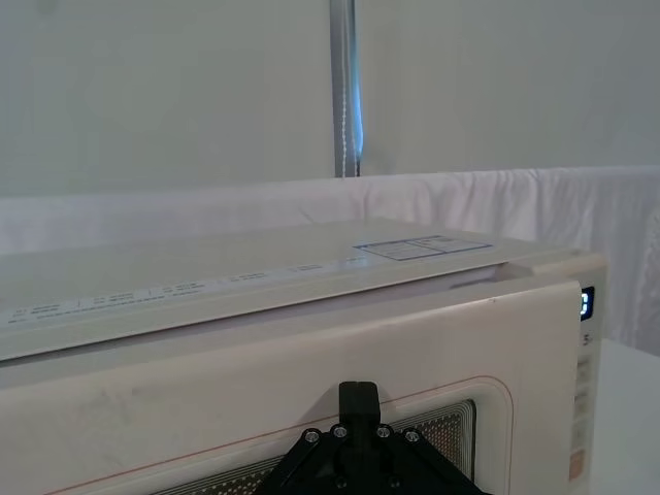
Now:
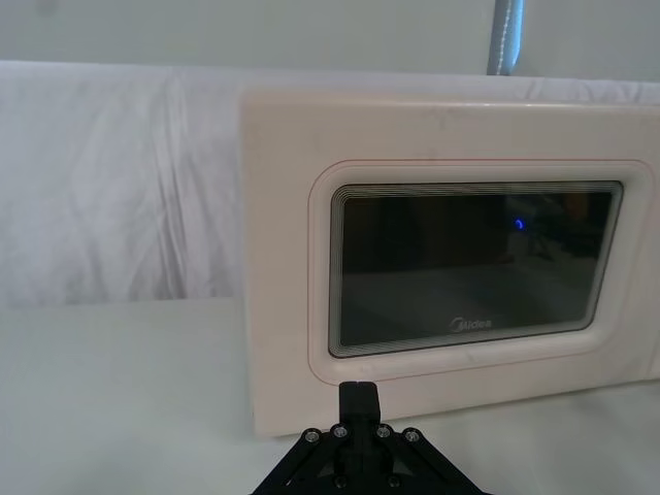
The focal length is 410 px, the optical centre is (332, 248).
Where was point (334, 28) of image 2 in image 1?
[157, 128]
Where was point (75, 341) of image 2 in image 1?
out of view
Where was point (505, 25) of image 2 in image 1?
[345, 115]
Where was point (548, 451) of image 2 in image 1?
out of view
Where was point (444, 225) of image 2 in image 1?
out of view
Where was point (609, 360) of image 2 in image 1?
out of view
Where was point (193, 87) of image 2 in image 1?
out of view
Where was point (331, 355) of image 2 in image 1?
out of view
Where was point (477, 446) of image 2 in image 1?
out of view
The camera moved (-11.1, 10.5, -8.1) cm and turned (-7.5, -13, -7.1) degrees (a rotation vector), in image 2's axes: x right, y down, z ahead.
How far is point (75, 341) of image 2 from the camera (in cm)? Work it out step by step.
Match in image 1: out of view, so can't triangulate
Estimated depth ≈ 45.4 cm
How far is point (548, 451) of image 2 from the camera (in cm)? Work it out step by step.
Match in image 1: out of view, so can't triangulate
Estimated depth ≈ 30.7 cm
